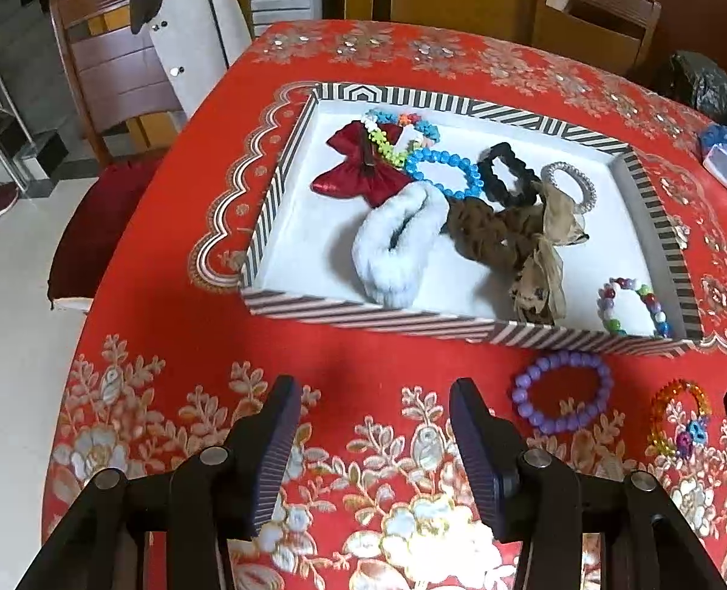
1. Of the coat at pixel (189,23) and the red bow at pixel (359,169), which is a longer way from the camera?
(A) the coat
(B) the red bow
A
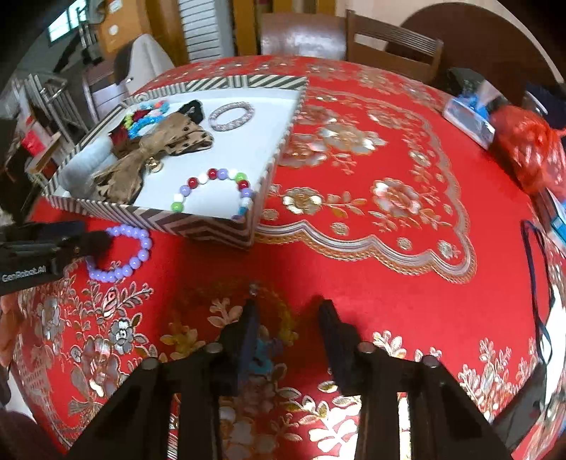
2. Of pixel (254,415) and pixel (362,300), which is a longer way from the camera?
(A) pixel (254,415)
(B) pixel (362,300)
B
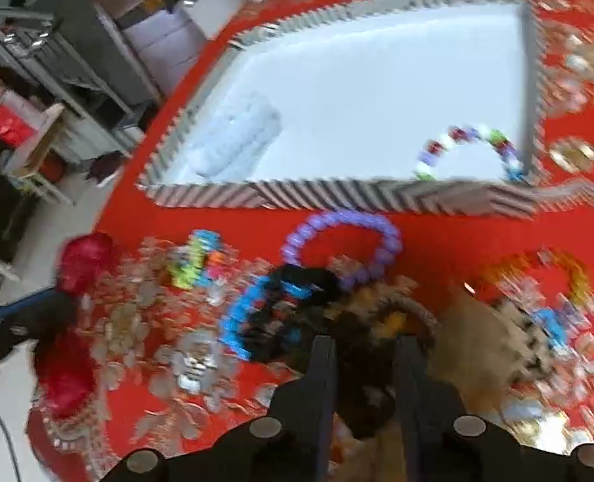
3. Of pixel (490,75) and pixel (29,173), which is a longer way from the camera?
(A) pixel (29,173)
(B) pixel (490,75)
A
